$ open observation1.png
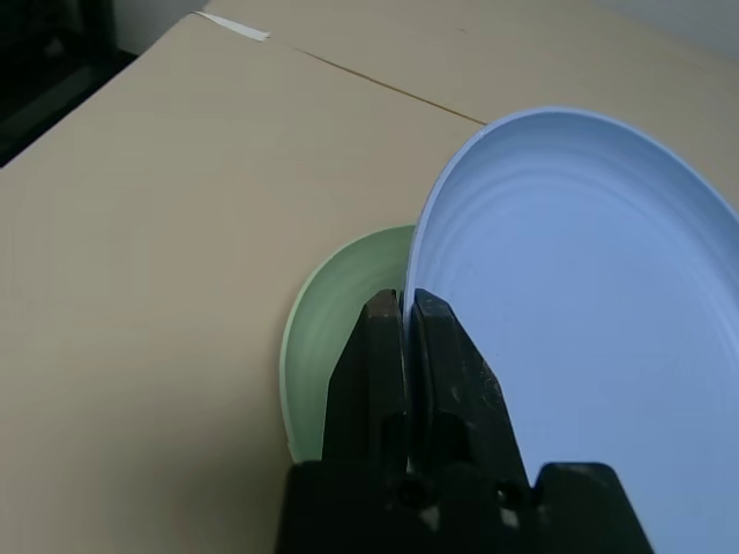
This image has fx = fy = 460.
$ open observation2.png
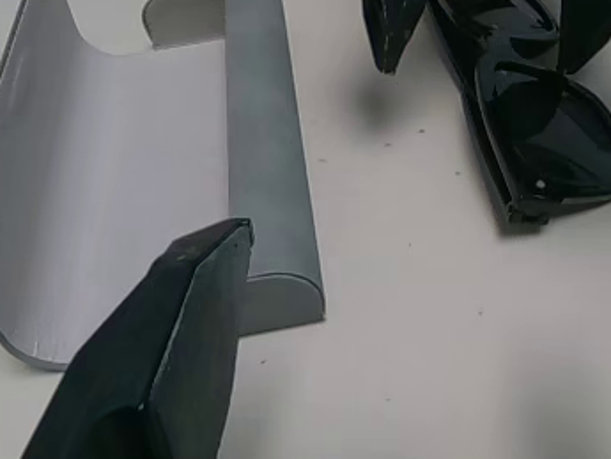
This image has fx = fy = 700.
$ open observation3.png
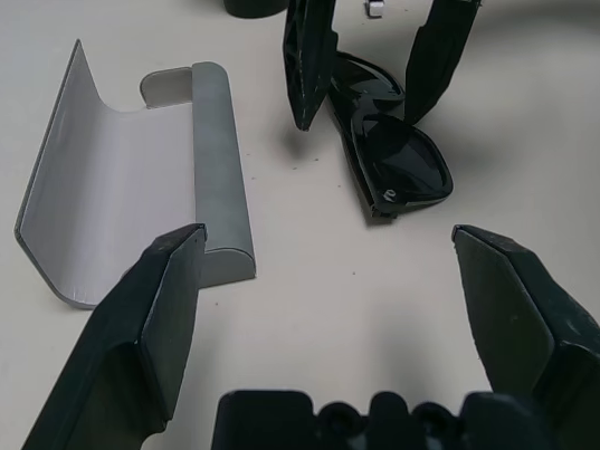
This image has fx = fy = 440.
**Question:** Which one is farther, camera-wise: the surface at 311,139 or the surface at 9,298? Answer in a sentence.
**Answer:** The surface at 311,139 is further away.

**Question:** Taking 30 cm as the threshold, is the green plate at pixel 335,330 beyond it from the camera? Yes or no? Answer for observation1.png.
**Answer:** No

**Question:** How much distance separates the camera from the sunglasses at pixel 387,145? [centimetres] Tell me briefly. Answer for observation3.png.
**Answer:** About 22.9 cm.

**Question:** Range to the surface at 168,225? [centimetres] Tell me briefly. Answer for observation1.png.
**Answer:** About 23.2 cm.

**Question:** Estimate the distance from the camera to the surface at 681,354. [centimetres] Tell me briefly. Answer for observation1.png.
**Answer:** Maybe 18.0 cm.

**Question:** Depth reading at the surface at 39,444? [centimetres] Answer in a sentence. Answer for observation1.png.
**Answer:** Its depth is about 15.7 cm.

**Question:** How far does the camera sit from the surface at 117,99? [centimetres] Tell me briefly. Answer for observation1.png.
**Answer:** 28.2 cm, roughly.

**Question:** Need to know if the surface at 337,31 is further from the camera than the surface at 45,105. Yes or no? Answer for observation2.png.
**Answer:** Yes

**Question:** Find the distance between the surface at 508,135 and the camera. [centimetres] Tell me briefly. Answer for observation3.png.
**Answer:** Approximately 24.4 cm.

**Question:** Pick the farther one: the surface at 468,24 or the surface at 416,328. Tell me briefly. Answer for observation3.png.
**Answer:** Looks like the surface at 468,24.

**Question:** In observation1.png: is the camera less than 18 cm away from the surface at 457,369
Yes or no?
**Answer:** Yes

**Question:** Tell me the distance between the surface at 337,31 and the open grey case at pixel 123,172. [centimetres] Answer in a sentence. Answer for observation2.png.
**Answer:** My estimate is 10.6 cm.

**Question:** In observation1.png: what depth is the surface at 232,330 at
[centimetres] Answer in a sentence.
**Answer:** It's 20.6 cm away.

